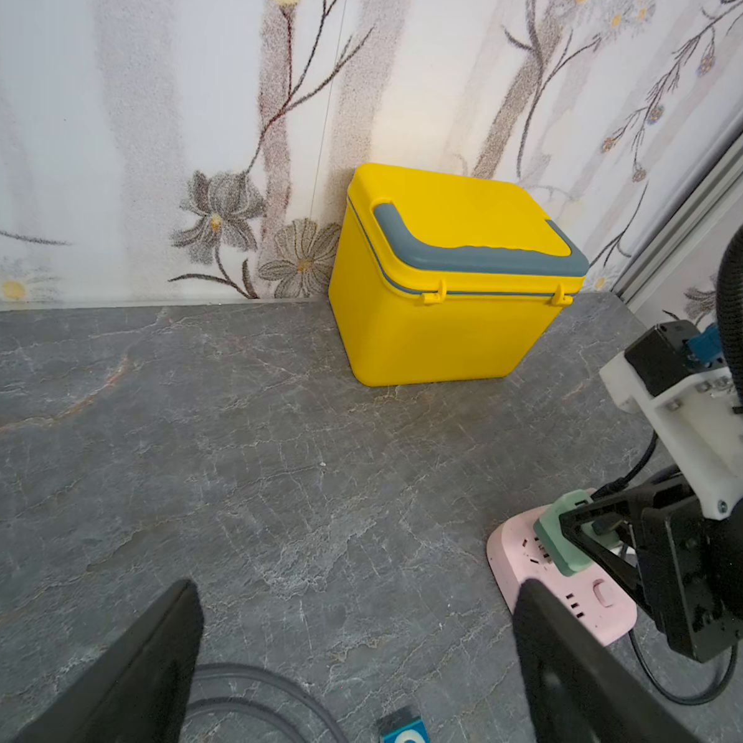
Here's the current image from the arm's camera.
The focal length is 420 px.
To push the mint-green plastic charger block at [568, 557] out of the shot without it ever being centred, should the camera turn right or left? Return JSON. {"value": "left"}
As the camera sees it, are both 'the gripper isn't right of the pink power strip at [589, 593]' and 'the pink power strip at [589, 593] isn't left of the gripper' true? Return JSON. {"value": "yes"}
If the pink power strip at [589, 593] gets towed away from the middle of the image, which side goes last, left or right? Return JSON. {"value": "left"}
